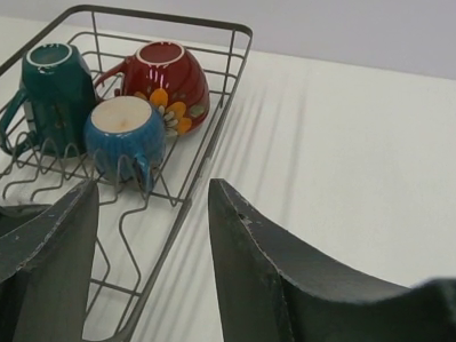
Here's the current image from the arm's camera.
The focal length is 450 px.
Q: The red patterned cup is the target. Which way does the teal mug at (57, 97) have to move in the image to reach it, right or left?
A: right
Q: For a robot that picked up the teal mug, which way would it carry it to reach the dish rack at (142, 223), left or right in the frame?
A: right
Q: Which is it in the photo: is the teal mug up or down from the dish rack at (142, 223)?
A: up
Q: Picture-wise, is the dish rack at (142, 223) up or down from the red patterned cup?
A: down
